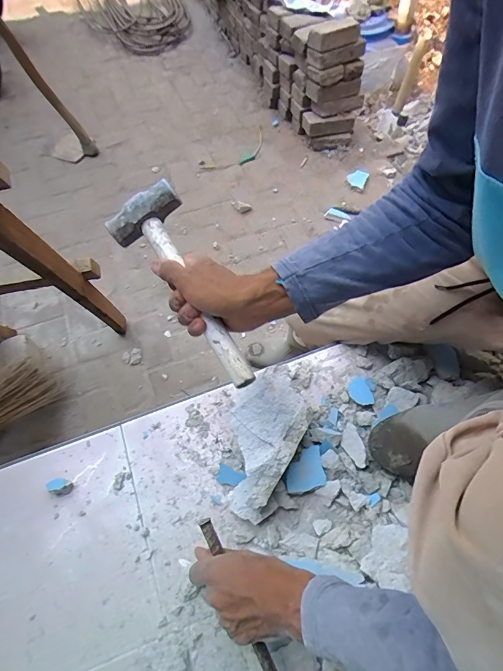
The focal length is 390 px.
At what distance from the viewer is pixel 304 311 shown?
42.5cm

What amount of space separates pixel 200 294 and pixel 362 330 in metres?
0.32

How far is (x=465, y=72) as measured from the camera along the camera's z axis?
0.897ft

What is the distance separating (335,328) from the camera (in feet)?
2.22

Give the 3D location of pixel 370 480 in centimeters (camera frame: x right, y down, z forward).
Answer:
(18.0, 22.0, 58.5)

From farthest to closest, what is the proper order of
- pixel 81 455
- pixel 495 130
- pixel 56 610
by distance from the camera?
pixel 81 455, pixel 56 610, pixel 495 130

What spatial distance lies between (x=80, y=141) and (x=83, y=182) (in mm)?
311

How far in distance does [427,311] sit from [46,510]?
0.64m

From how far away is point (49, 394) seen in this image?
46.91 inches

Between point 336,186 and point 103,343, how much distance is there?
121.2 cm

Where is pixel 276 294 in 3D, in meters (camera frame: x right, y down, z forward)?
(0.026, -0.043, 0.404)

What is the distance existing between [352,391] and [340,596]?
33.0 cm

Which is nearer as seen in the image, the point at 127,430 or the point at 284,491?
the point at 284,491

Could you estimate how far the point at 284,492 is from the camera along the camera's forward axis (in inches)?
22.50

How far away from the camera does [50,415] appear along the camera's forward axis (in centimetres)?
130.1

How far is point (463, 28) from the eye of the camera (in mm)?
262

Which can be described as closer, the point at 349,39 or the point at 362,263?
the point at 362,263

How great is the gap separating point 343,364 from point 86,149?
6.554ft

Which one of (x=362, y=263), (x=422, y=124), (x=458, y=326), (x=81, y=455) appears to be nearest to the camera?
(x=362, y=263)

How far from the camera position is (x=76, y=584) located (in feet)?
1.81

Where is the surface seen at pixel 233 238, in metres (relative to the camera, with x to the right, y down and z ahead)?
(-0.075, -0.404, 1.604)

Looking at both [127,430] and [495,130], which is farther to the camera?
[127,430]

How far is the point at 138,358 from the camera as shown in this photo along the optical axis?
135.6cm
